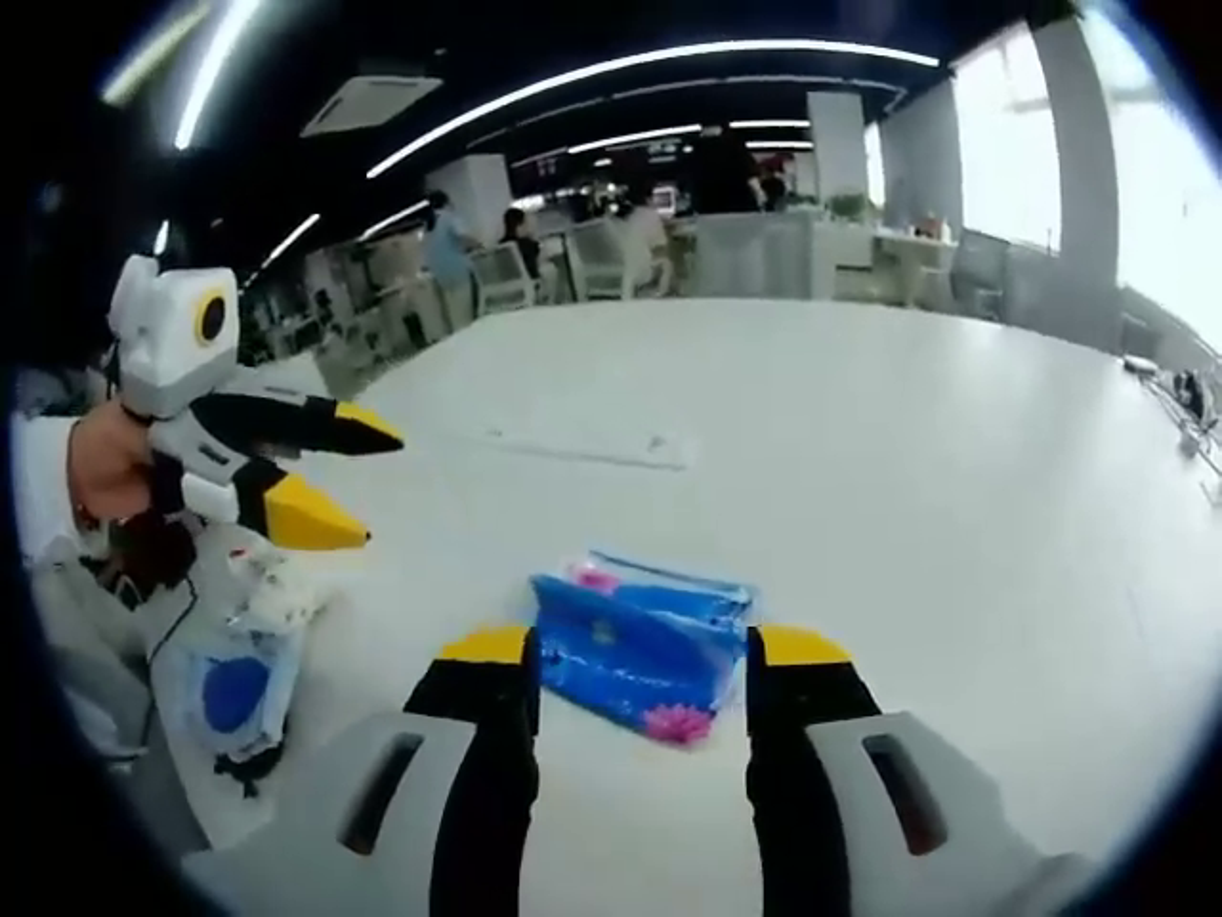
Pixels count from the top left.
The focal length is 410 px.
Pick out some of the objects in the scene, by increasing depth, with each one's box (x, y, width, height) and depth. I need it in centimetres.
- green potted plant: [827, 193, 40, 29], 248.9 cm
- white office chair: [567, 218, 67, 82], 254.5 cm
- white office chair: [472, 243, 65, 74], 273.8 cm

